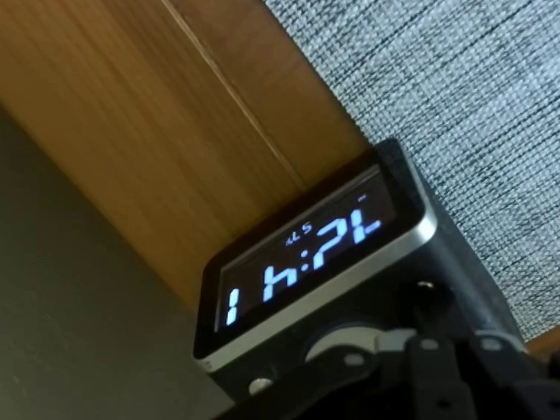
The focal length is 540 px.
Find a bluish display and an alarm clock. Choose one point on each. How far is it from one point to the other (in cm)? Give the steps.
Bluish display: pixel (341, 221), depth ≈ 19.8 cm
Alarm clock: pixel (305, 281), depth ≈ 18.8 cm
Difference in the image plane ≈ 2.5 cm
Depth difference = 19.8 − 18.8 = 1.0 cm
Distance = √(difference in the image plane² + depth difference²) = √(2.5² + 1.0²) = 2.7 cm
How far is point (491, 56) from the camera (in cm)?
20.0
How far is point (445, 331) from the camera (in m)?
0.137
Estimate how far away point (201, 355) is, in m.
0.193
